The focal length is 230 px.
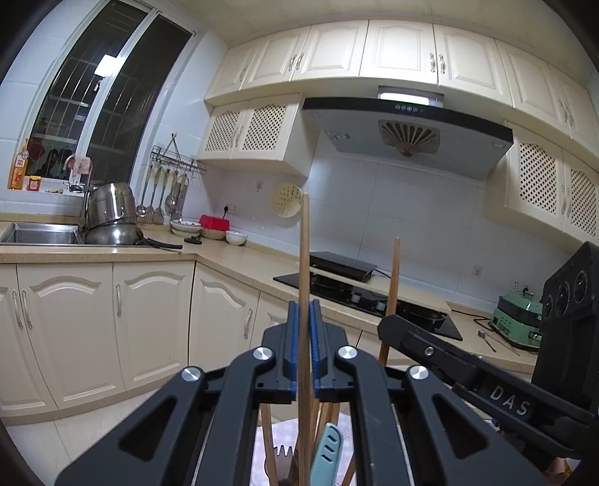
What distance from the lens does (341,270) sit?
859 millimetres

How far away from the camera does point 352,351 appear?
7.9 cm

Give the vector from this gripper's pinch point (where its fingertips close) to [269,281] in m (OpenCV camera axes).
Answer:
(-0.126, 0.085, 0.753)

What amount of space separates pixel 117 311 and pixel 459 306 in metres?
1.609

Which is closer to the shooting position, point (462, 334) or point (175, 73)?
point (462, 334)

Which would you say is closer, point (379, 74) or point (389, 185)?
point (379, 74)

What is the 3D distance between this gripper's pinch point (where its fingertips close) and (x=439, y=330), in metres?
0.777

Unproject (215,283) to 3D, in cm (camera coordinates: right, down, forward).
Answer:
(-38.3, 14.6, 96.7)

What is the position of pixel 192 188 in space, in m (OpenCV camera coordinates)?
(-0.790, -0.445, 1.488)

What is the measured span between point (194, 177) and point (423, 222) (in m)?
1.513

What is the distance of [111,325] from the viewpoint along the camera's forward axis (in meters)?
0.653

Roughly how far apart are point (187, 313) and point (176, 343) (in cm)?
18.2

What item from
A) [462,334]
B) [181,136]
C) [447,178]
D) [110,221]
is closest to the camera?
[462,334]

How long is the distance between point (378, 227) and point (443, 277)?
1.490 ft

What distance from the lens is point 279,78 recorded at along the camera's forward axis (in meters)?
1.000

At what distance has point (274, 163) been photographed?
1226mm

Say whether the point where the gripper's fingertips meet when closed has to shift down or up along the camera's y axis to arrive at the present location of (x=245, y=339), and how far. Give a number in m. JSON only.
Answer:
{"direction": "down", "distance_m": 0.338}

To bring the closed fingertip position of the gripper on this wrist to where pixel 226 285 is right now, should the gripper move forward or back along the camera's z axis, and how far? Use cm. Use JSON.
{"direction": "forward", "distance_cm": 80.6}

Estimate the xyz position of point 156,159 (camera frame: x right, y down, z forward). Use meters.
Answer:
(-0.912, -0.572, 1.158)

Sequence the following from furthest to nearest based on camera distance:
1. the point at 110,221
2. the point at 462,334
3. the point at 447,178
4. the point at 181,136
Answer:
1. the point at 181,136
2. the point at 447,178
3. the point at 110,221
4. the point at 462,334

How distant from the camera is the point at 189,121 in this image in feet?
4.179

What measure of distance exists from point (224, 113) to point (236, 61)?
424mm

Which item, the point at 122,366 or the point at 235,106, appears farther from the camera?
the point at 235,106

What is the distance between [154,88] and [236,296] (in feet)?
4.708

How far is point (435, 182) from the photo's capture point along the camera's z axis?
106.5 cm

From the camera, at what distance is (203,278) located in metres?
1.003

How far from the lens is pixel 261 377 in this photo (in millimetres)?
72
